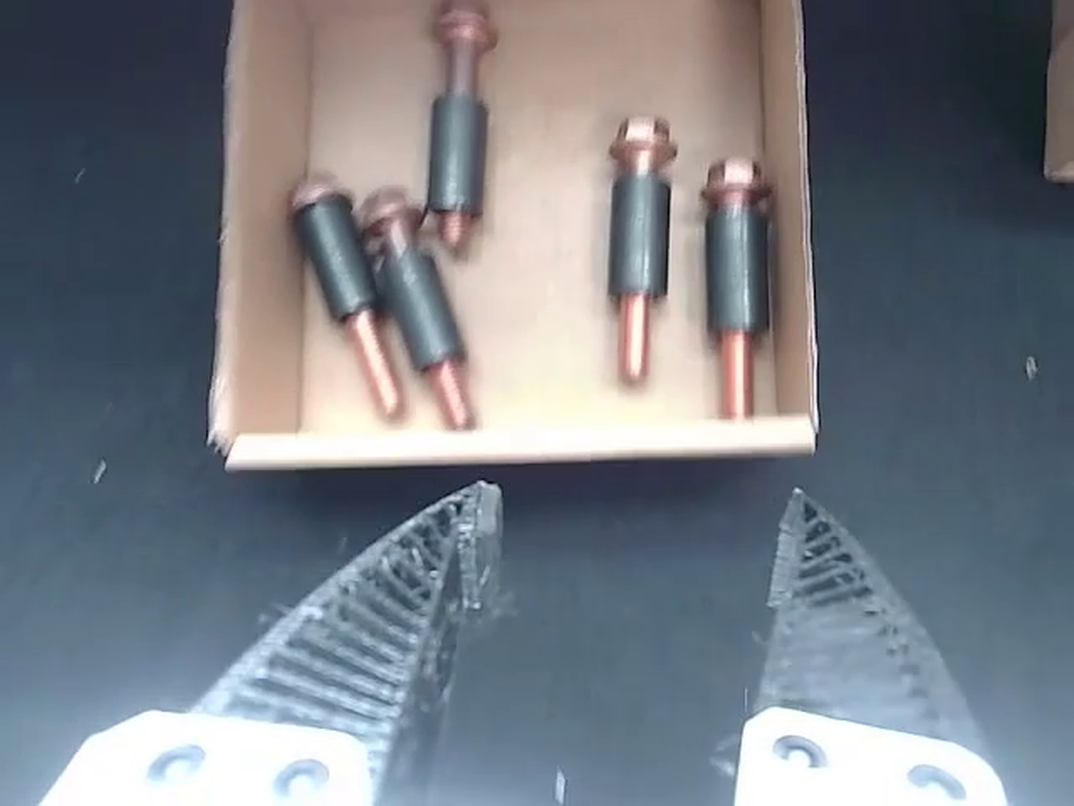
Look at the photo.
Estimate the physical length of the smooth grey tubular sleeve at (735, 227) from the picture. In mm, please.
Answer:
38
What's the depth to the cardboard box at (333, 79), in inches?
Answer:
10.3
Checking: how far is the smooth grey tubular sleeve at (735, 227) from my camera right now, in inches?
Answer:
9.1
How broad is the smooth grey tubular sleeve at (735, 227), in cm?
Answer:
1.8
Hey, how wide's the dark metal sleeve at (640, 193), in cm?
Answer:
1.8
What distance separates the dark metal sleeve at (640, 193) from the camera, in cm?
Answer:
23.4
